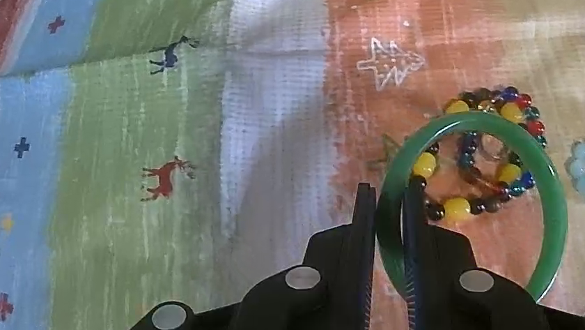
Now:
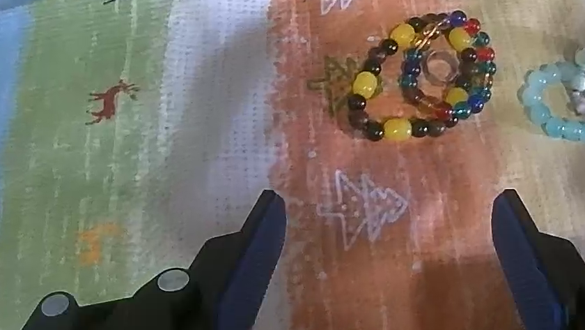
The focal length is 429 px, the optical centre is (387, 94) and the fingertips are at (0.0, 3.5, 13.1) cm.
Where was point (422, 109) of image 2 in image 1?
[479, 187]
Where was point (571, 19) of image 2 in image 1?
out of view
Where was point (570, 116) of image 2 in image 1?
out of view
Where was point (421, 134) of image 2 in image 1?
[479, 211]
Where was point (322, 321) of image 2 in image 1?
out of view
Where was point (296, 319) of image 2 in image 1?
out of view
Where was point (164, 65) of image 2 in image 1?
[221, 144]
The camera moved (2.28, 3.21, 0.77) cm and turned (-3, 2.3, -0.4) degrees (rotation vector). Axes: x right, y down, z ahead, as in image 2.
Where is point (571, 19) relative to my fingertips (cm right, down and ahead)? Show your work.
Match in image 1: out of view, so can't triangulate
Depth ≈ 26.2 cm
Right of the camera ≈ 12.1 cm
Down from the camera ≈ -5.0 cm
From the fingertips = (right, down, depth) − fingertips = (12.1, -5.0, 26.2) − (0.0, 3.5, 13.1) = (12.1, -8.5, 13.1) cm
Between the fingers? no
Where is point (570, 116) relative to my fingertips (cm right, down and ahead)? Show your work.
Match in image 1: out of view, so can't triangulate
Depth ≈ 23.2 cm
Right of the camera ≈ 10.6 cm
Down from the camera ≈ 1.3 cm
From the fingertips = (right, down, depth) − fingertips = (10.6, 1.3, 23.2) − (0.0, 3.5, 13.1) = (10.6, -2.2, 10.1) cm
Between the fingers? no
